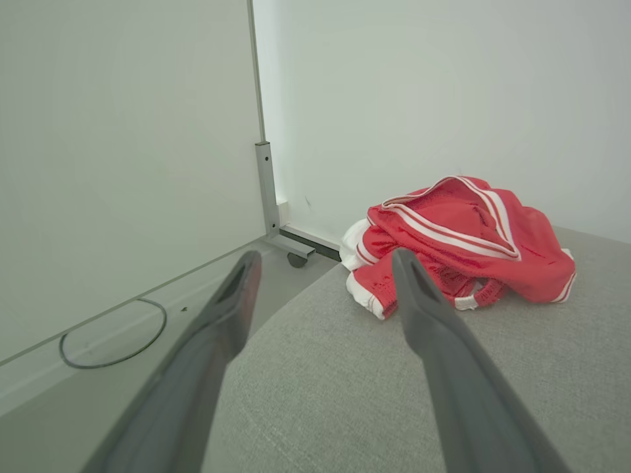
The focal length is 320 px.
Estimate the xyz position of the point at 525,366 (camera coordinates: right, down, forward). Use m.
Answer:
(0.175, 0.109, 0.249)

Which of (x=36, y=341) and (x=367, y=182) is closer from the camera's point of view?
(x=36, y=341)

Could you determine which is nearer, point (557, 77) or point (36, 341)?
point (557, 77)

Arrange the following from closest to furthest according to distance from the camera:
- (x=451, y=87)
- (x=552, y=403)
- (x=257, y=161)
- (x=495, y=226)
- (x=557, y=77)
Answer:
(x=552, y=403), (x=495, y=226), (x=557, y=77), (x=451, y=87), (x=257, y=161)

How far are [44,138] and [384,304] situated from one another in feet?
2.204

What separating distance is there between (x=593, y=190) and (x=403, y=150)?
0.390 m

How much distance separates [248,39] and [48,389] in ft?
3.155

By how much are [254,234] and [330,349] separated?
769mm

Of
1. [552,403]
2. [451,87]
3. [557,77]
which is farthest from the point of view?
[451,87]

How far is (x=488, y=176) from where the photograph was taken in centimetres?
67.1

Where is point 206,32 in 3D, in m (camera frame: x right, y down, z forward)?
(-0.255, -0.477, 0.754)

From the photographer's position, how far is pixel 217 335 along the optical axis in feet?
0.252

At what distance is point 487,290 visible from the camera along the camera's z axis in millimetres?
291

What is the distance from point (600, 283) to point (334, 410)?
318 millimetres

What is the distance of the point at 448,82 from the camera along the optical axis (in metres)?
0.669

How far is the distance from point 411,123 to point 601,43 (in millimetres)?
353

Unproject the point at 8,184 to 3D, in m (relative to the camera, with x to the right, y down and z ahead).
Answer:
(-0.541, -0.092, 0.553)

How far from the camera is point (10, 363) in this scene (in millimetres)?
651

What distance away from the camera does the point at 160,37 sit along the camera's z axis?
2.240ft

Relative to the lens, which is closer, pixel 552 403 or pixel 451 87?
pixel 552 403

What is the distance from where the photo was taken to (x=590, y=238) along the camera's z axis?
0.424 metres

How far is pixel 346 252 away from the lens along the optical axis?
420mm

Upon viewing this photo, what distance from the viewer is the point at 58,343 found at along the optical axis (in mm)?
722
